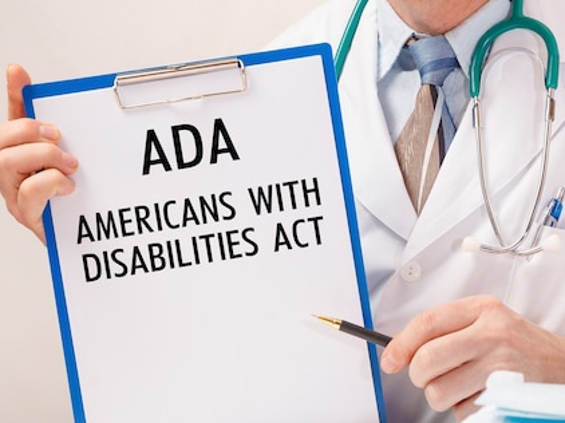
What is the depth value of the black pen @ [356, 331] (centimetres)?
Maybe 107.9 cm.
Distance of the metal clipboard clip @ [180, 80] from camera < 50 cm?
No
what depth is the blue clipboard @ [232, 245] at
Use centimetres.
It's roughly 109.9 cm from the lens.
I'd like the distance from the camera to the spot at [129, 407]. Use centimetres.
It's about 111.2 cm away.
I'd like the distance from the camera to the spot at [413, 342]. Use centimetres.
Depth: 106.5 cm.
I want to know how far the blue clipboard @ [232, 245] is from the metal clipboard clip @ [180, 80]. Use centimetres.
The distance is about 12.6 cm.
